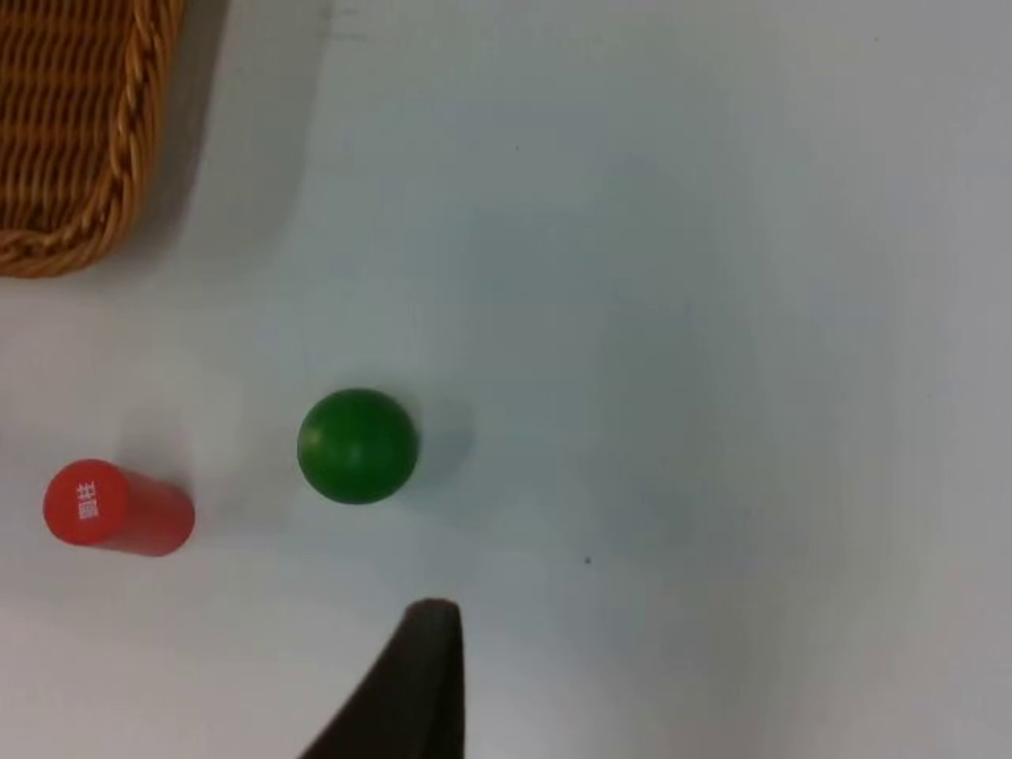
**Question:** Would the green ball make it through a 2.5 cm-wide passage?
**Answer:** no

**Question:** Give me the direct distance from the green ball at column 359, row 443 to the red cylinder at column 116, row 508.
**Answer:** 8.2 cm

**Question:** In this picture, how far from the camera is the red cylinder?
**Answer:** 31.9 cm

